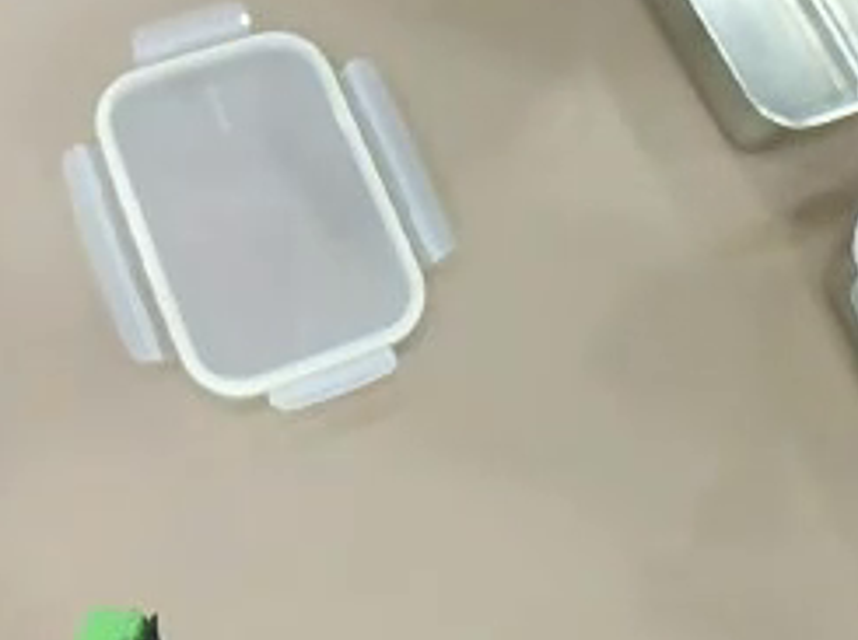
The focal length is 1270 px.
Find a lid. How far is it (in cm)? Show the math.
Pixel: (260, 218)
Edge pixels: (140, 260), (372, 161)
Apparent span = √((372 - 140)² + (260 - 161)²) = 252 px
Physical span ≈ 13.1 cm
Distance from the camera = focal length × physical span / apparent span = 1270 × 13.1 / 252 = 66.0 cm
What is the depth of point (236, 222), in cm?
63.3
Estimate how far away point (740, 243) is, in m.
0.707
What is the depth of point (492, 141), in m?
0.688
